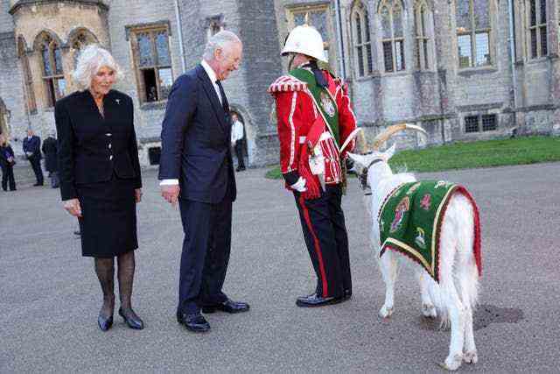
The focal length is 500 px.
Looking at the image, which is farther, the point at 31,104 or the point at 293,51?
the point at 31,104

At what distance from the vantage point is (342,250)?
4.55 m

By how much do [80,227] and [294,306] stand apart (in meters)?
1.96

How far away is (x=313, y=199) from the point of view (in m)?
4.31

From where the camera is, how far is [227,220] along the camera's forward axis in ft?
14.6

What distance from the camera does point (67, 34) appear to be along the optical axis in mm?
19750

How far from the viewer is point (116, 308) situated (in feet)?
15.6

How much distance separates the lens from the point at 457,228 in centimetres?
316

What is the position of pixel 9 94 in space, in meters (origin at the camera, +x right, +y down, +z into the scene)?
(-11.78, -4.03, 21.56)

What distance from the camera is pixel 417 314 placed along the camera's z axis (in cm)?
409

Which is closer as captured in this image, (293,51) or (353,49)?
(293,51)

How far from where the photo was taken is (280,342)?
3.75 meters

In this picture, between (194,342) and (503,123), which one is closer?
(194,342)

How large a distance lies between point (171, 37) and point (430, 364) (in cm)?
2012

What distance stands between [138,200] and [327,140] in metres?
1.77

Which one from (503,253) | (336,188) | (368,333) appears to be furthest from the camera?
(503,253)

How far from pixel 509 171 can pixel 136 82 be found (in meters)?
16.1

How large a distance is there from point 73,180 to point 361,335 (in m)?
2.58

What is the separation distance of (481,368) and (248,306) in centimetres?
208

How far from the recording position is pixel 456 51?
781 inches

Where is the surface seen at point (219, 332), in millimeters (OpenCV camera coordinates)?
(-498, 1189, 4059)

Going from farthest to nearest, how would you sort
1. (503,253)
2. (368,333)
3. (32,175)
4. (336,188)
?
(32,175), (503,253), (336,188), (368,333)

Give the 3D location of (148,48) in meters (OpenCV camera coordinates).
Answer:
(-5.72, -6.01, 21.55)
